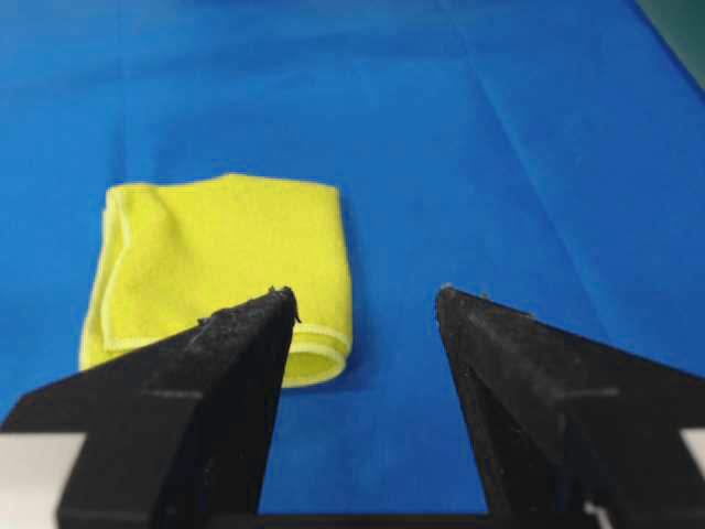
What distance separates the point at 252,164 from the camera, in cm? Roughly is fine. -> 50 centimeters
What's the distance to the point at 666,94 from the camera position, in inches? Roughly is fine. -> 22 inches
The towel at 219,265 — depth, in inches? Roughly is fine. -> 17 inches
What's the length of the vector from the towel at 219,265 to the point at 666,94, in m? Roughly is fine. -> 0.38 meters
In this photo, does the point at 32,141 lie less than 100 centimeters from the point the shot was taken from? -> Yep
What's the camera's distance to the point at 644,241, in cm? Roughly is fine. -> 46 centimeters
